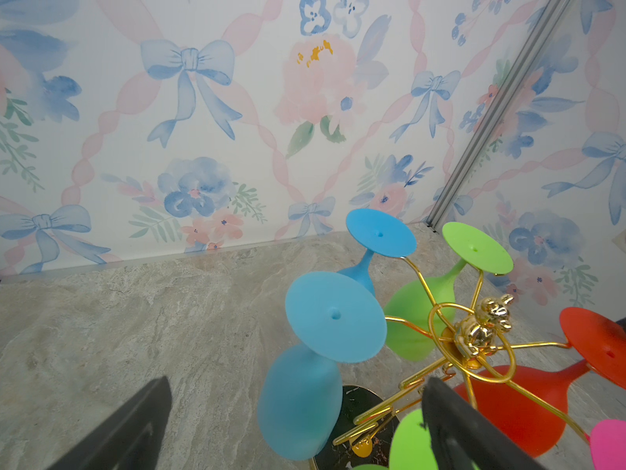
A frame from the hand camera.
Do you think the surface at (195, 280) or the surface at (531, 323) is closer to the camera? surface at (195, 280)
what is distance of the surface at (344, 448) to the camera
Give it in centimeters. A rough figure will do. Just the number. 37
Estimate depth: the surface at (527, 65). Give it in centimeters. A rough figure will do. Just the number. 70
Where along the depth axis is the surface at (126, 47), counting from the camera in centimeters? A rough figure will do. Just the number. 38
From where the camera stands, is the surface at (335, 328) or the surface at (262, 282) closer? surface at (335, 328)
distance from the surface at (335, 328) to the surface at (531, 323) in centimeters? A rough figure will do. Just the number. 73
